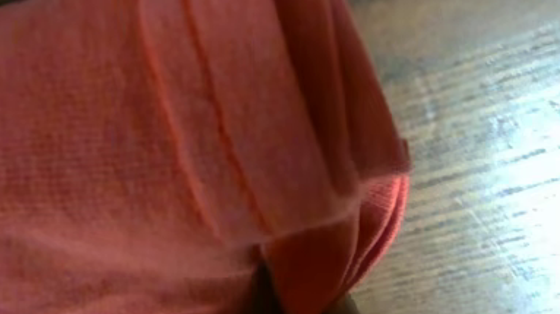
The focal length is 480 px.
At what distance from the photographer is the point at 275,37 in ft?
0.184

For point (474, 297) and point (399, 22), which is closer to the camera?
point (399, 22)

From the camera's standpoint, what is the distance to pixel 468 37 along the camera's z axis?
74 millimetres

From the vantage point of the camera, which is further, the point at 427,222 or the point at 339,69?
the point at 427,222

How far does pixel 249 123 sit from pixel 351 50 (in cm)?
1.7

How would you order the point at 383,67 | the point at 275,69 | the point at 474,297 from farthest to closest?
the point at 474,297 > the point at 383,67 > the point at 275,69

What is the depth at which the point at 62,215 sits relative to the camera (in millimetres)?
65

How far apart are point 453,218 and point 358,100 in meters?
0.040

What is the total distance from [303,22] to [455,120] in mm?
37

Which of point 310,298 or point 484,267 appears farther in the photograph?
point 484,267

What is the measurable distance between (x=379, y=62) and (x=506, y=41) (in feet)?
0.067

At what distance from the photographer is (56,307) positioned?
0.266ft

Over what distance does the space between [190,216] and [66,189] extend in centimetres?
1.7

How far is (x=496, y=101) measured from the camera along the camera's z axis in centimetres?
7.9

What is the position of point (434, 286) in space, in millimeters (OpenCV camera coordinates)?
(32, 26, 98)

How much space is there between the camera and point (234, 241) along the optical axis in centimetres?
6.6

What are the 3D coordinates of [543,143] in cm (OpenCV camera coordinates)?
(4.6, -0.2, 8.1)

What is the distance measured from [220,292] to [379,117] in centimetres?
4.4

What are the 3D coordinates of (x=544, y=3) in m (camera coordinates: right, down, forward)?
(0.041, -0.024, 0.070)

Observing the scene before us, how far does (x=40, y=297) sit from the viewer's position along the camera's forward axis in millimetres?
78

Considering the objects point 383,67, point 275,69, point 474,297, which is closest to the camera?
point 275,69

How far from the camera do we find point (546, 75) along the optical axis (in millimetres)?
76

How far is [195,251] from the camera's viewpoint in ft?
0.229
